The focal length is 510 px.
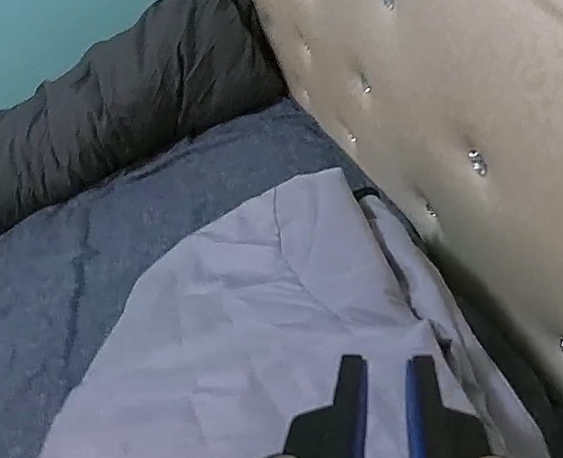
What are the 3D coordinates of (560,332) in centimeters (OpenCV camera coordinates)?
(16.7, 6.3, 27.2)

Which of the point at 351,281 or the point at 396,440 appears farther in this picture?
the point at 351,281

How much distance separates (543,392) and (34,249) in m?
0.769

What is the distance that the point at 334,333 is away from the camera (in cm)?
21.7

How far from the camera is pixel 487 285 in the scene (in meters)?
0.359

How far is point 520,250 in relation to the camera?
0.939 ft

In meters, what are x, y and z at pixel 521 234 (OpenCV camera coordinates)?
(0.140, 0.003, 0.276)

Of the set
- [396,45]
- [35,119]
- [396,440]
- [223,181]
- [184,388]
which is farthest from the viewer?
[35,119]

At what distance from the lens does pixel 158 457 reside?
19.2cm

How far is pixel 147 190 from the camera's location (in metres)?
0.791

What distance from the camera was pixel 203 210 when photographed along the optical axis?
2.242 ft

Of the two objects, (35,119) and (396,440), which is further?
(35,119)

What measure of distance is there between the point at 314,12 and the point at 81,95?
49.9 centimetres

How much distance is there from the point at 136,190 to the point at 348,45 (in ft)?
1.564

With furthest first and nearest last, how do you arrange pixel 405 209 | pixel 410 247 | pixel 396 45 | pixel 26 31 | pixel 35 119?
pixel 26 31 → pixel 35 119 → pixel 405 209 → pixel 396 45 → pixel 410 247

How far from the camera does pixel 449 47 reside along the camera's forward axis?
0.896ft

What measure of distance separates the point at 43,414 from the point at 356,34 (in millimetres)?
495

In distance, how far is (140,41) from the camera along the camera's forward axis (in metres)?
0.797

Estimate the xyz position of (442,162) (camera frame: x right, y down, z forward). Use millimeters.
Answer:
(114, -49, 352)

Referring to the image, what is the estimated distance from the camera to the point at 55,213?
85.1 cm

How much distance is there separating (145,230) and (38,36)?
666 mm

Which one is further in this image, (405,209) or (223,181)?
(223,181)

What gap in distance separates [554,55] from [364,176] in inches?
15.62
